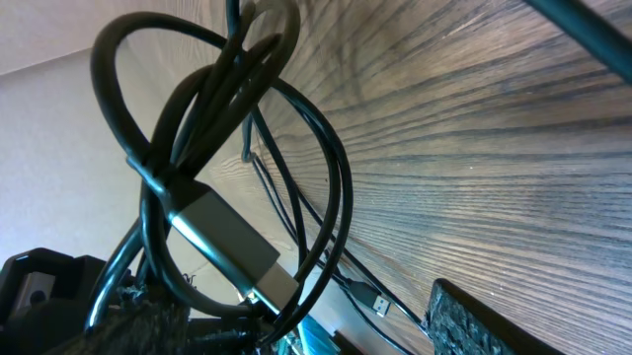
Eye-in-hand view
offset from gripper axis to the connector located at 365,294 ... 4.9 cm right, then 15.8 cm down
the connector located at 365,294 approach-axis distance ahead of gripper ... 15.9 cm
